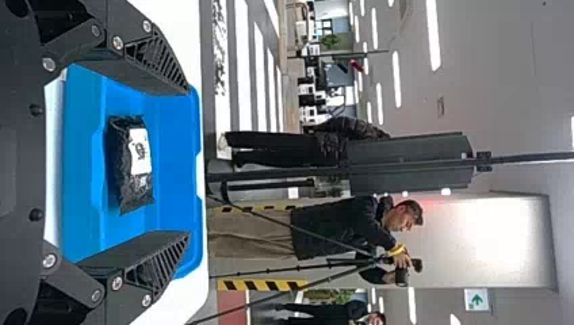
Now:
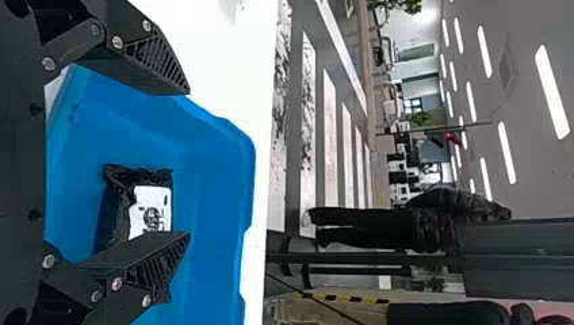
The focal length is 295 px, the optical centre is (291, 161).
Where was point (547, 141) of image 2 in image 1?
[424, 71]
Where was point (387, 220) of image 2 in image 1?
[296, 142]
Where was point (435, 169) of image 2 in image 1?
[340, 93]
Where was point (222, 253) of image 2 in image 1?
[183, 171]
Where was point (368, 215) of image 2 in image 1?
[280, 139]
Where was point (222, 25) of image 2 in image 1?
out of view
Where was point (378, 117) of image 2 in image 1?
[290, 38]
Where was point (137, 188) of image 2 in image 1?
[130, 131]
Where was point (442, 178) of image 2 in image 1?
[345, 100]
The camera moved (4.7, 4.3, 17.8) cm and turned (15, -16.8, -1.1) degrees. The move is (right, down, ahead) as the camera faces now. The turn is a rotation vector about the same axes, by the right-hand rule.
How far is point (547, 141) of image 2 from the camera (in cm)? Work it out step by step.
In image 1: (424, 71)
Lens distortion: small
Without the rotation = (424, 71) rotated by (-15, 16.8, 1.1) degrees = (539, 146)
Parallax in x = 539 - 547 = -8 px, too small to triangulate
Depth ≈ 412.0 cm
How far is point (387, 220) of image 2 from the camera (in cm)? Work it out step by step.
In image 1: (296, 142)
Lens distortion: small
Without the rotation = (296, 142) rotated by (-15, 16.8, 1.1) degrees = (387, 223)
Parallax in y = 223 - 220 = 3 px, too small to triangulate
Depth ≈ 250.8 cm
